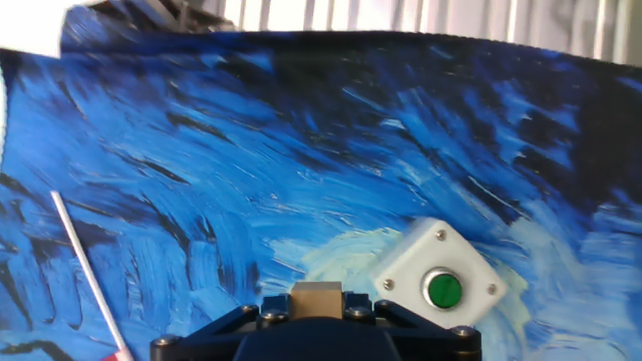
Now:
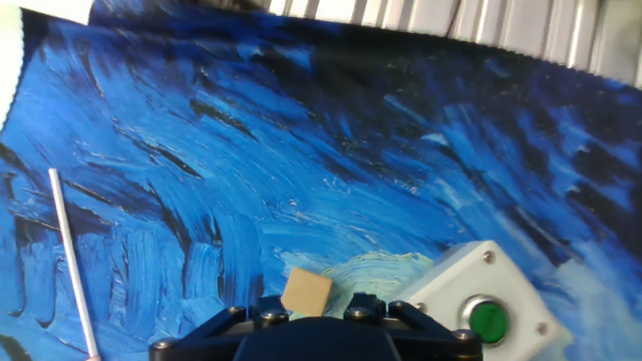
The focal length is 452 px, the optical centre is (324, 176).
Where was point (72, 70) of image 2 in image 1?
[53, 96]
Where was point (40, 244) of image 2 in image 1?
[57, 259]
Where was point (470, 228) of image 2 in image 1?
[431, 200]
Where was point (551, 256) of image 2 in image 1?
[503, 216]
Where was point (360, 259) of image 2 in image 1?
[339, 239]
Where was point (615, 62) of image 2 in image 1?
[551, 31]
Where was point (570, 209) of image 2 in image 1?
[517, 173]
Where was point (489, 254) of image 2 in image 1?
[441, 232]
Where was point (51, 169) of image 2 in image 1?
[53, 192]
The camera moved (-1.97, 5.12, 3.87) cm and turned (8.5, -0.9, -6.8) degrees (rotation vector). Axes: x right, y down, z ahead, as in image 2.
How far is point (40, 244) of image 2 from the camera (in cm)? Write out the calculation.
In image 1: (57, 259)
Lens distortion: small
Without the rotation = (57, 259) rotated by (-8.5, 0.9, 6.8) degrees = (46, 296)
Shift in y = 296 − 244 = 52 px
Pixels from centre = 296 − 176 = 120 px
Depth = (focal length × move down − pixels from centre × move ahead) ÷ shift = (452 × 5.12 − 120 × 3.87) ÷ 52 = (2314.24 − 464.4) ÷ 52 = 1849.84 ÷ 52 = 35.6 cm
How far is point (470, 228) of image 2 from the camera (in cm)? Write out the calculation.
In image 1: (431, 200)
Lens distortion: small
Without the rotation = (431, 200) rotated by (-8.5, 0.9, 6.8) degrees = (433, 282)
Shift in y = 282 − 228 = 54 px
Pixels from centre = 282 − 176 = 106 px
Depth = (focal length × move down − pixels from centre × move ahead) ÷ shift = (452 × 5.12 − 106 × 3.87) ÷ 54 = (2314.24 − 410.22) ÷ 54 = 1904.02 ÷ 54 = 35.3 cm
